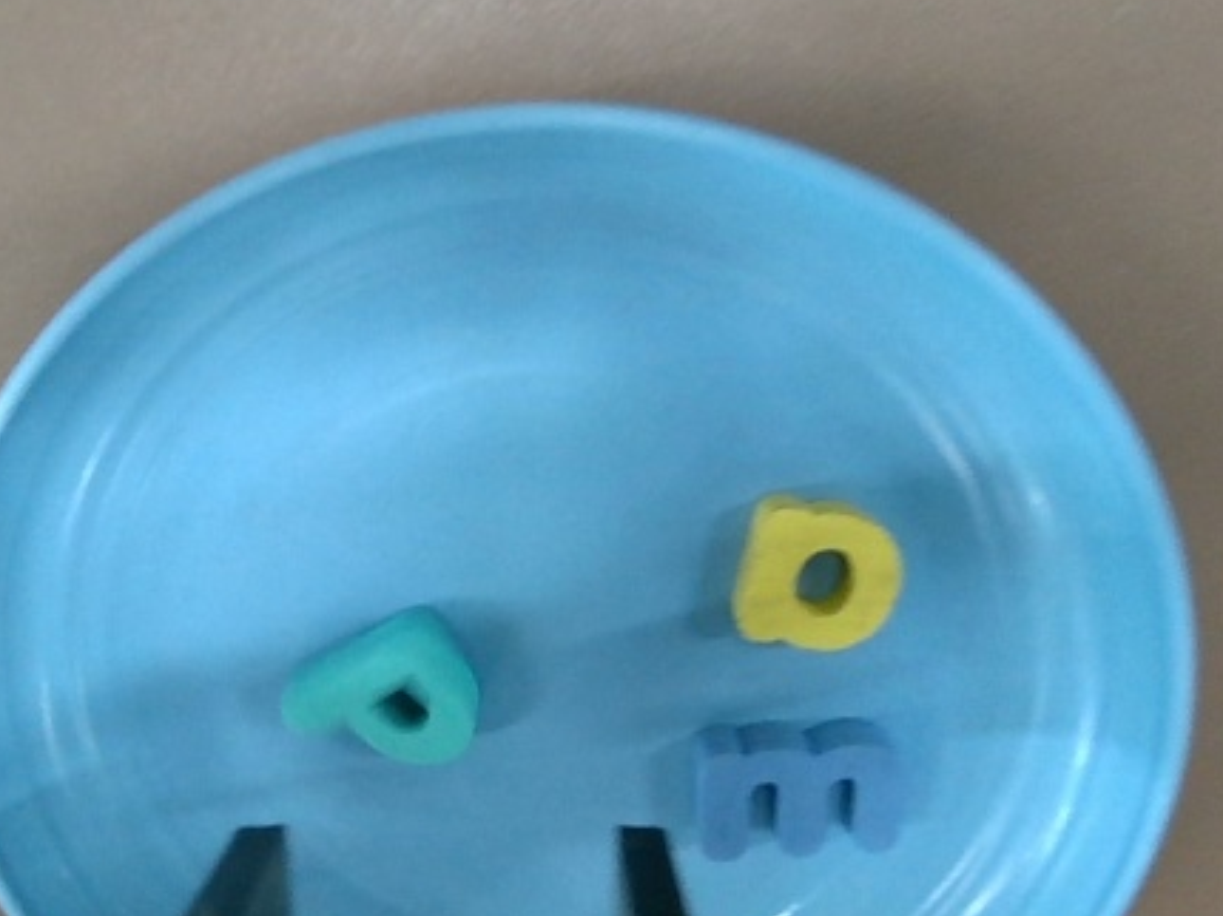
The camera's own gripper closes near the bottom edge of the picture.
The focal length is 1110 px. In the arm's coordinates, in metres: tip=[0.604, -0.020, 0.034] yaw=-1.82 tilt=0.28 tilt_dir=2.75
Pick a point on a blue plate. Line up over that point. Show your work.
Blue plate: pixel (493, 368)
Where the gripper would land: (466, 751)
Gap right in the image ≈ 0.006 m
Gap up in the image ≈ 0.070 m
Image right, in the arm's axes = (cos(yaw), sin(yaw)) = (cos(-1.82), sin(-1.82)) = (-0.247, -0.969)
Image up, in the arm's axes = (-sin(yaw), cos(yaw)) = (0.969, -0.247)
Move = gap right × image right + gap up × image up = 0.006 × (-0.247, -0.969) + 0.070 × (0.969, -0.247) = (0.066, -0.023) m
Goal = tip + move = (0.604, -0.020) + (0.066, -0.023) = (0.670, -0.043) m
Distance to move = √(0.066² + (-0.023)²) = 0.070 m
Lined up before moving (within 0.02 m)? 0.070 ≥ 0.02, so no
